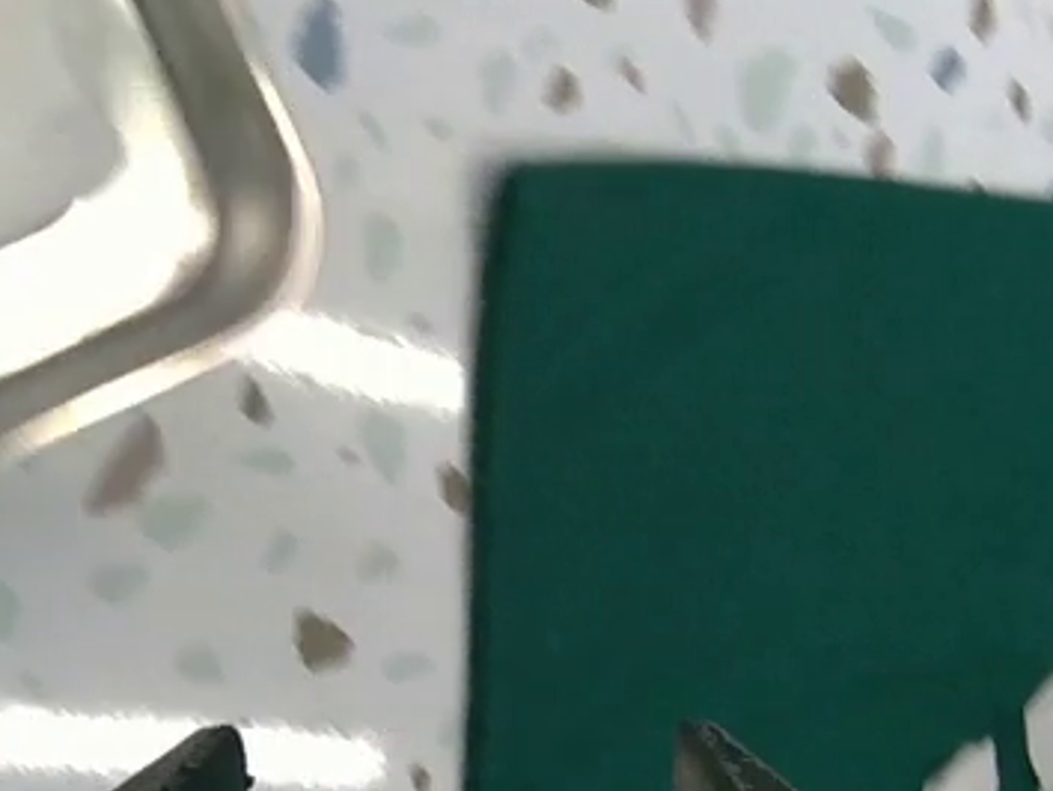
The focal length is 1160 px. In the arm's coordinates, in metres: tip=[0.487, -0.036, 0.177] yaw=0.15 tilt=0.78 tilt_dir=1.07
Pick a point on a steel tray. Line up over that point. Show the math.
Steel tray: at (254, 242)
Spot straight below the gripper: (131, 496)
Error right in the image: about 0.027 m
Error up in the image: about 0.062 m
Image right, in the arm's axes = (cos(yaw), sin(yaw)) = (cos(0.15), sin(0.15)) = (0.989, 0.149)
Image up, in the arm's axes = (-sin(yaw), cos(yaw)) = (-0.149, 0.989)
Move = error right * image right + error up * image up = 0.027 * (0.989, 0.149) + 0.062 * (-0.149, 0.989) = (0.017, 0.065) m
New position = tip + move = (0.487, -0.036) + (0.017, 0.065) = (0.504, 0.029) m
Length of the move = sqrt(0.017^2 + 0.065^2) = 0.067 m
Lined up already (within 0.02 m)? 0.067 >= 0.02, so no
